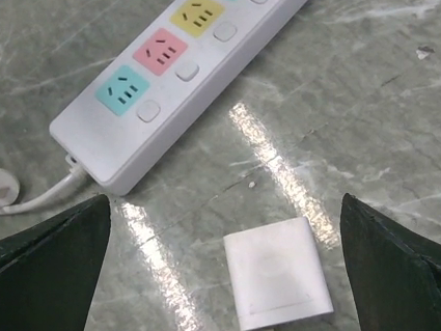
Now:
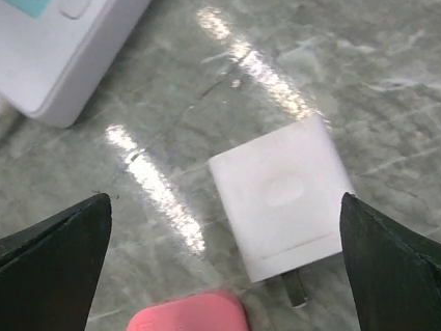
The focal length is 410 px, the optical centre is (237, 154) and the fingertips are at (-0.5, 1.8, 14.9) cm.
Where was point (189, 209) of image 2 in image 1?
[202, 272]
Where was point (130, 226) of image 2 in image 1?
[154, 279]
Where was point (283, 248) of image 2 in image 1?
[268, 308]
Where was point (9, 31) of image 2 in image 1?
[98, 122]
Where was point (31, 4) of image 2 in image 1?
[117, 106]
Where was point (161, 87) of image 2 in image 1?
[196, 178]
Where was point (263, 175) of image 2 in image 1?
[260, 253]
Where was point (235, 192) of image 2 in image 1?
[239, 262]
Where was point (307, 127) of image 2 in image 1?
[297, 224]
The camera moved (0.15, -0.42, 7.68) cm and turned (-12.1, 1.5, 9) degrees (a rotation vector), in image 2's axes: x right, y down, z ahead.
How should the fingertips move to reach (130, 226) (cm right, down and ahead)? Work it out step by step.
Same point in image 1: (154, 279)
Lens distortion: small
Corrected for the turn = (154, 279) rotated by (12.1, -1.5, -9) degrees = (160, 201)
Shift in x = 160 - 130 = 30 px
Pixels from centre = 160 - 237 = -77 px
Depth = (focal length × move right - pixels from centre × move ahead) / shift = (410 × 0.15 - (-77) × 7.68) / 30 = (61.5 - (-591.36)) / 30 = 652.86 / 30 = 21.8 cm
Right of the camera = (x - centre x) × depth / focal length = (130 - 237) × 21.8 / 410 = -5.7 cm
Down from the camera = (y - centre y) × depth / focal length = (226 - 154) × 21.8 / 410 = 3.8 cm
Offset = (right, down, depth) - fingertips = (-5.7, 3.8, 21.8) - (-0.5, 1.8, 14.9) = (-5.2, 2.0, 6.9) cm
Between the fingers? no
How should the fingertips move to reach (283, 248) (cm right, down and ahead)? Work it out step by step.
Same point in image 1: (268, 308)
Lens distortion: small
Corrected for the turn = (268, 308) rotated by (12.1, -1.5, -9) degrees = (272, 210)
Shift in y = 210 - 248 = -38 px
Pixels from centre = 210 - 154 = 56 px
Depth = (focal length × move down - pixels from centre × move ahead) / shift = (410 × (-0.42) - 56 × 7.68) / (-38) = (-172.2 - 430.08) / (-38) = -602.28 / (-38) = 15.8 cm
Right of the camera = (x - centre x) × depth / focal length = (283 - 237) × 15.8 / 410 = 1.8 cm
Down from the camera = (y - centre y) × depth / focal length = (248 - 154) × 15.8 / 410 = 3.6 cm
Offset = (right, down, depth) - fingertips = (1.8, 3.6, 15.8) - (-0.5, 1.8, 14.9) = (2.3, 1.8, 0.9) cm
Between the fingers? no
